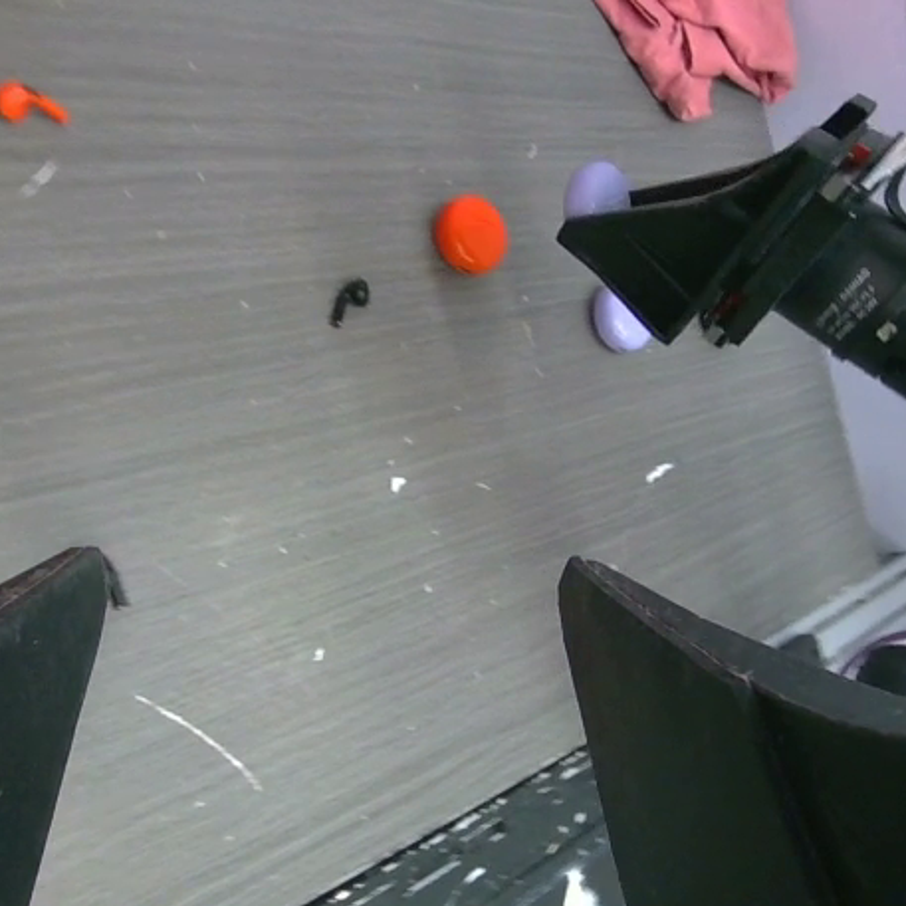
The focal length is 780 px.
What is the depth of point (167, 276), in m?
0.39
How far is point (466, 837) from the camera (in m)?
0.44
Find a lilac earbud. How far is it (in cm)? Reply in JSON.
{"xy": [611, 322], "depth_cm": 53.7}
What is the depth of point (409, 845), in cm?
41.7
